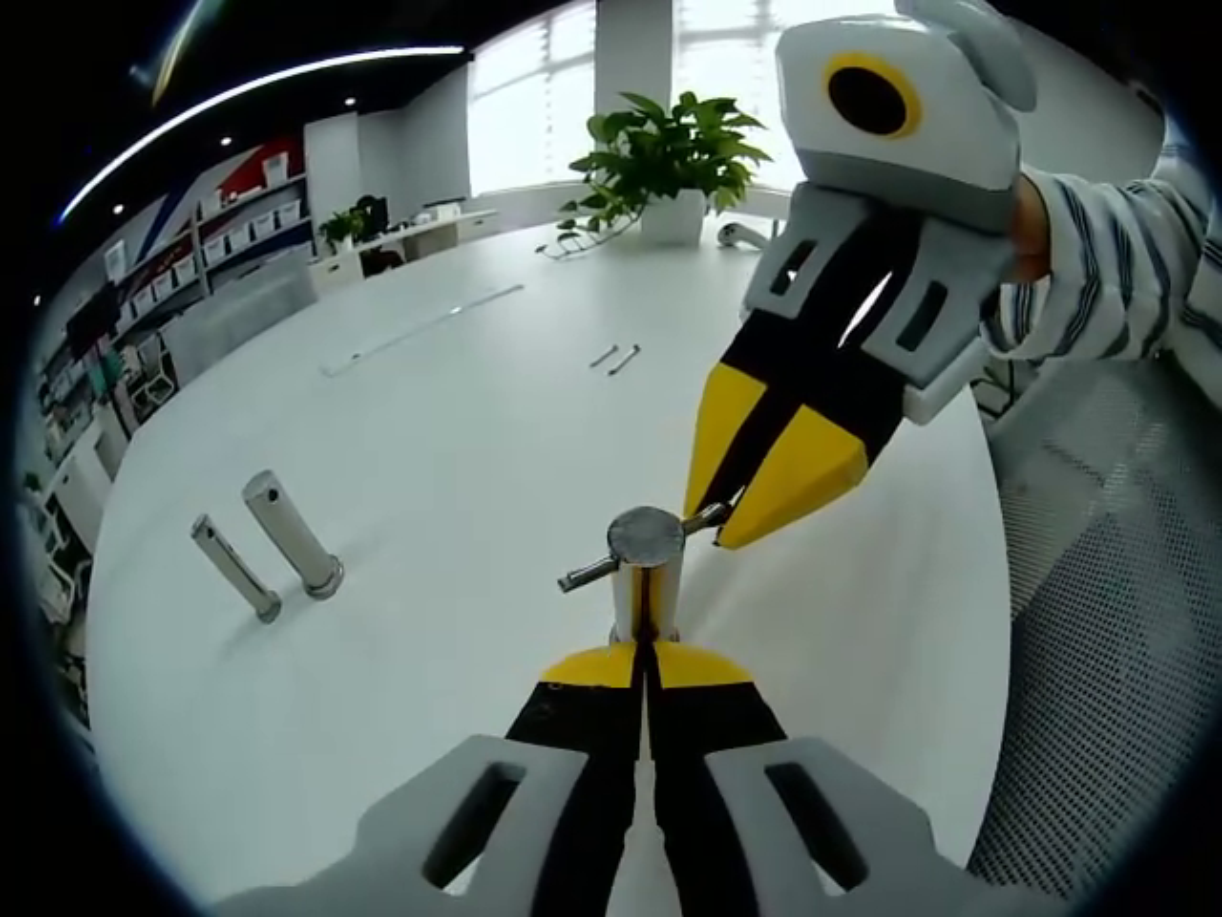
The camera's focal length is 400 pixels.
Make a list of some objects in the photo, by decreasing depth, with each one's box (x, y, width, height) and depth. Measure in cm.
green potted plant: [319, 208, 46, 46]; 198.7 cm
green potted plant: [556, 92, 215, 164]; 60.8 cm

